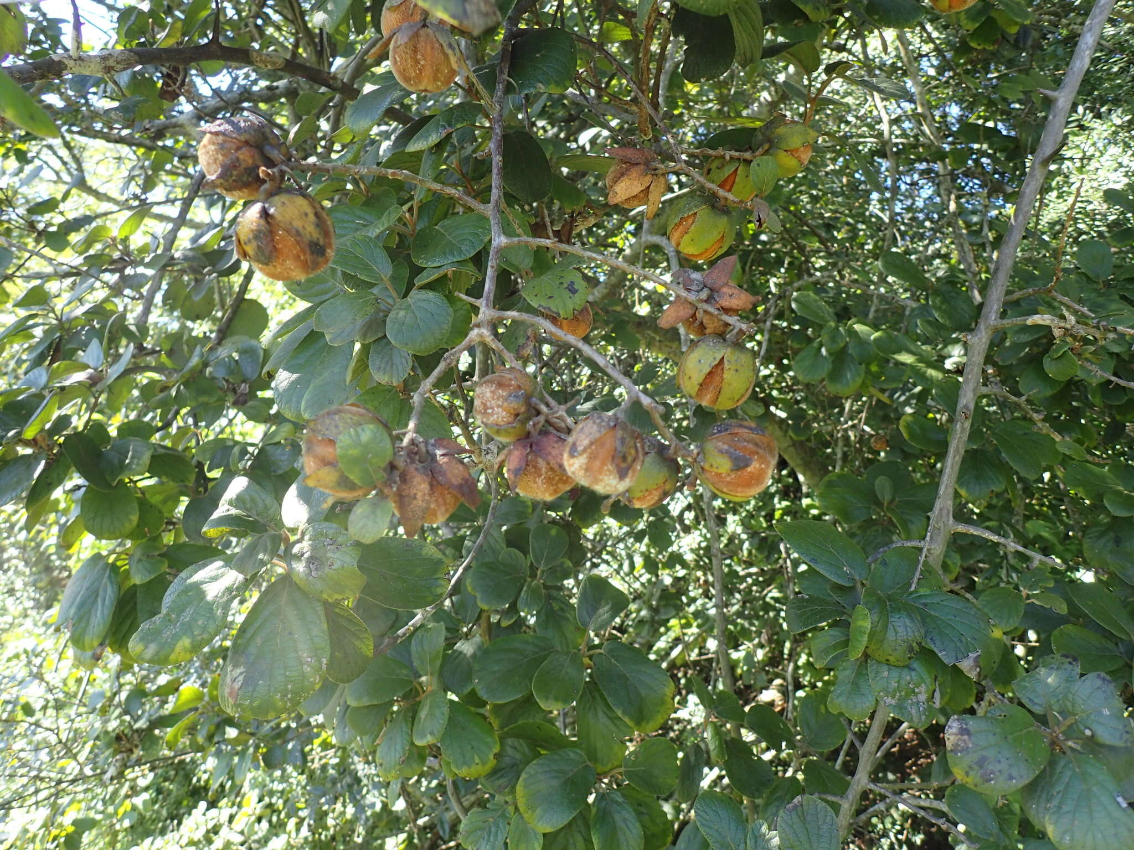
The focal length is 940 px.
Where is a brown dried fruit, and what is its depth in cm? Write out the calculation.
Position in the image: (328, 450)
Edges: (325, 492), (345, 405)
Size in pixels = √((345 − 325)² + (492 − 405)²) = 89 px
Real size ≈ 2.4 cm
Depth = focal length × real size ÷ size in pixels = 940 × 2.4 ÷ 89 = 25.3 cm
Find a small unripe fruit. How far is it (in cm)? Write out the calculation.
Position in the image: (286, 236)
Edges: (236, 230), (334, 240)
Size in pixels = √((334 − 236)² + (240 − 230)²) = 99 px
Real size ≈ 2.8 cm
Depth = focal length × real size ÷ size in pixels = 940 × 2.8 ÷ 99 = 26.6 cm
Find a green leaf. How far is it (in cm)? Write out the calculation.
Position in the image: (276, 654)
Edges: (246, 715), (304, 593)
Size in pixels = √((304 − 246)² + (715 − 593)²) = 135 px
Real size ≈ 4.0 cm
Depth = focal length × real size ÷ size in pixels = 940 × 4.0 ÷ 135 = 27.9 cm
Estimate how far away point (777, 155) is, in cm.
38.2
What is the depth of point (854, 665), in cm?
33.9
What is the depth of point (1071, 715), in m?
0.314
